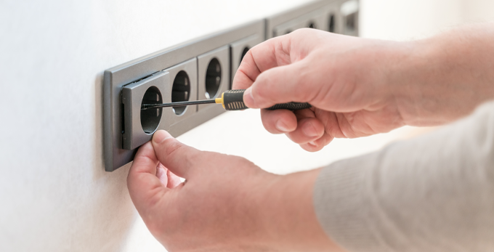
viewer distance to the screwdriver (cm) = 55.1
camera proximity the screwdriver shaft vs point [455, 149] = point [455, 149]
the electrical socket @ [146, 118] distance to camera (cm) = 56.3
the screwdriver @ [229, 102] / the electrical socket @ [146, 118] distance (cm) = 7.7
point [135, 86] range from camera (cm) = 51.1
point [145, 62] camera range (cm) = 53.3
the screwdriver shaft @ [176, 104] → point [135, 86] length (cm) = 4.6
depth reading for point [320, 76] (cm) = 53.5
